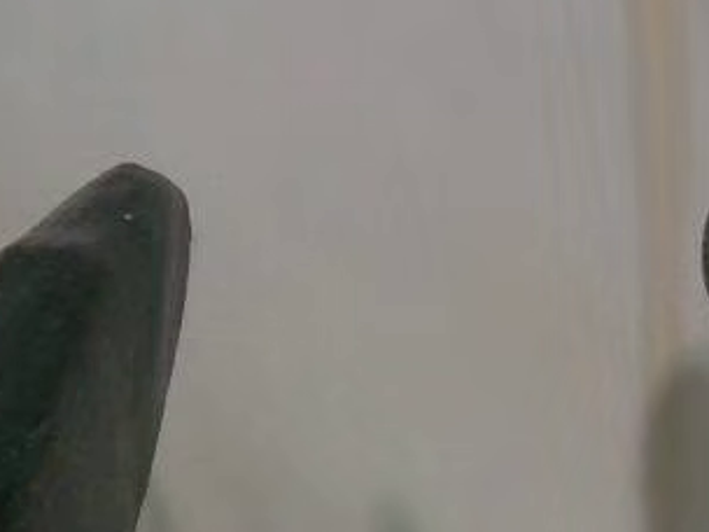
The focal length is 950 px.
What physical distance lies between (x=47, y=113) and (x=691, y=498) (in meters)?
0.184

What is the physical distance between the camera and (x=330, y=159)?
18.1cm

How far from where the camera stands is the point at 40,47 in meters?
0.232

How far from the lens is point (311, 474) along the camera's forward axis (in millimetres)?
298

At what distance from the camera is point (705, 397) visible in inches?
6.02

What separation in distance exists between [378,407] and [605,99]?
123mm

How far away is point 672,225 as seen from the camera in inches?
5.35

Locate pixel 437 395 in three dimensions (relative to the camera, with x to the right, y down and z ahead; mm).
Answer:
(18, 28, 210)

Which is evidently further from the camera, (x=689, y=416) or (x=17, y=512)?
(x=689, y=416)

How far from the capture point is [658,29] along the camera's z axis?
4.62 inches

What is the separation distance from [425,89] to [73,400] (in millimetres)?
98

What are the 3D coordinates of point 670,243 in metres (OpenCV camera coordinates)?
(0.046, -0.003, 0.138)

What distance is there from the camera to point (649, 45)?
0.392 ft

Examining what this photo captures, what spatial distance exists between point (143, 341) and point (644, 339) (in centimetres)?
9.8

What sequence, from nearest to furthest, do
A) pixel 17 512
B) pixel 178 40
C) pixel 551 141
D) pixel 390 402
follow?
pixel 17 512, pixel 551 141, pixel 178 40, pixel 390 402

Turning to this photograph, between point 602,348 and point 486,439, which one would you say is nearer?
point 602,348

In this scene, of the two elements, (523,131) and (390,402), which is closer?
(523,131)

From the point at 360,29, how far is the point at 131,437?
0.093 meters

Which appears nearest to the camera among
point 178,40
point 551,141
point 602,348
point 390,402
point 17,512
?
point 17,512

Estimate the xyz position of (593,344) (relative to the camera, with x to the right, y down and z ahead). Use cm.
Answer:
(4.1, 1.3, 16.3)

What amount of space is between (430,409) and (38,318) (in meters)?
0.154

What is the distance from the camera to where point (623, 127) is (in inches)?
5.13

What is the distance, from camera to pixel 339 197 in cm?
18.7
